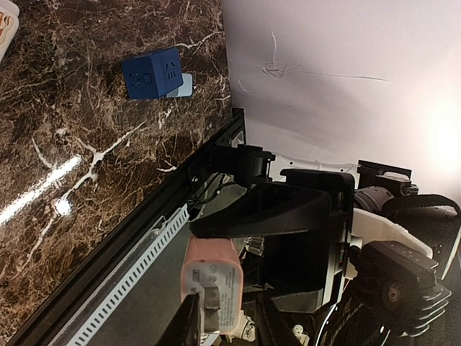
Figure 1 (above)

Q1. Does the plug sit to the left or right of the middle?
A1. left

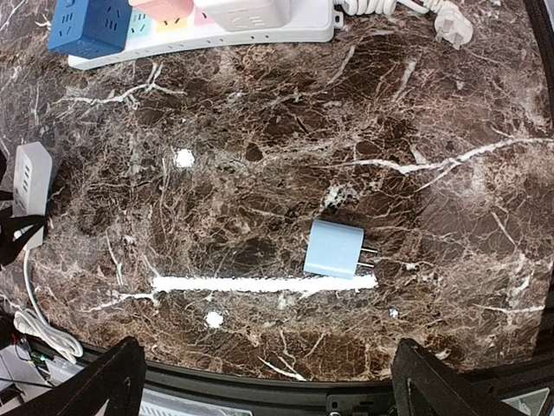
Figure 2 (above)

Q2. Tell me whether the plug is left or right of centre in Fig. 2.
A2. right

